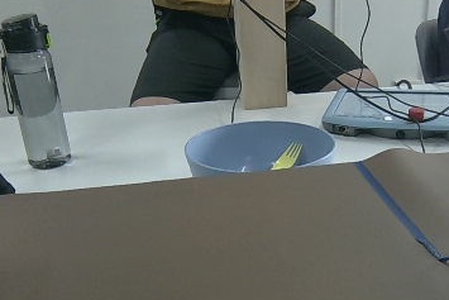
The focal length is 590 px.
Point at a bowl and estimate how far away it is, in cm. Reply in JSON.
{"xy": [240, 147], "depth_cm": 83.0}
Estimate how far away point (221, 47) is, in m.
1.514
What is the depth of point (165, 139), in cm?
107.6
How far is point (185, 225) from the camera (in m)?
0.554
